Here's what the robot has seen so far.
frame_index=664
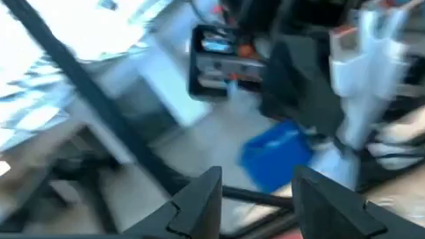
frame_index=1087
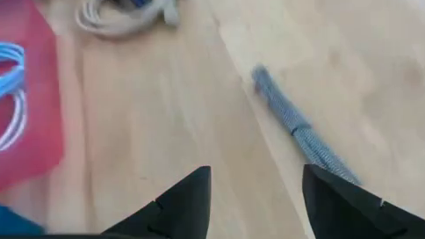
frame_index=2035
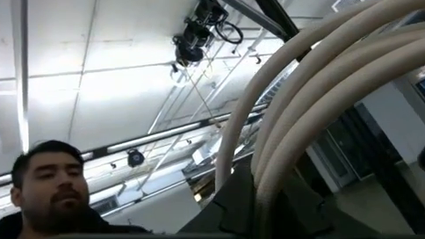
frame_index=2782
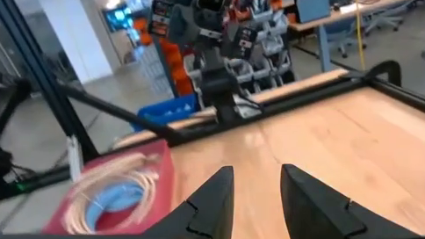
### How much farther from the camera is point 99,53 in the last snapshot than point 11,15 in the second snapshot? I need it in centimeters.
504.7 centimetres.

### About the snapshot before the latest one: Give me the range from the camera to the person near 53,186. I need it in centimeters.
64.6 centimetres.

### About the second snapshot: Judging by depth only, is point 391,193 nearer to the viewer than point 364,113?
Yep.

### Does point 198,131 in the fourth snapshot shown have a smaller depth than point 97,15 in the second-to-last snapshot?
Yep.

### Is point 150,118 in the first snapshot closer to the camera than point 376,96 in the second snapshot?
Nope.

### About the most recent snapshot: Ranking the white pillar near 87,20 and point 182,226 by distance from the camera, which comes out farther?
The white pillar near 87,20.

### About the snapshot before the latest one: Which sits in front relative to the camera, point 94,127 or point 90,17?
Point 90,17.

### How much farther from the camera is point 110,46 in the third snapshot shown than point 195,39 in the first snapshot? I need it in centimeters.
252.0 centimetres.

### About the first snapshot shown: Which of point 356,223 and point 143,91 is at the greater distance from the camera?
Point 143,91.

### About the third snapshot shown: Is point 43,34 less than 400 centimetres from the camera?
Yep.

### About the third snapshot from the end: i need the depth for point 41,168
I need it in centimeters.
31.3 centimetres.

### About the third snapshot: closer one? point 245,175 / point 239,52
Point 245,175.

